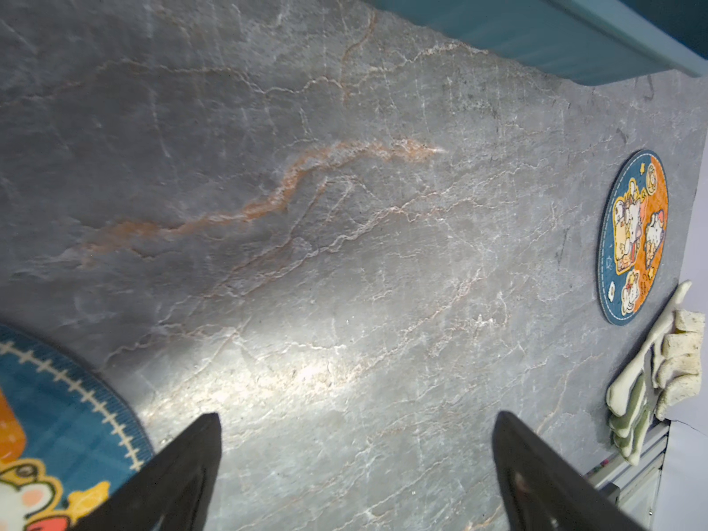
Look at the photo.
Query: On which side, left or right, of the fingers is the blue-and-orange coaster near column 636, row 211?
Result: right
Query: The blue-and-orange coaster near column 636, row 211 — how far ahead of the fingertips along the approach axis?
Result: 9.5 in
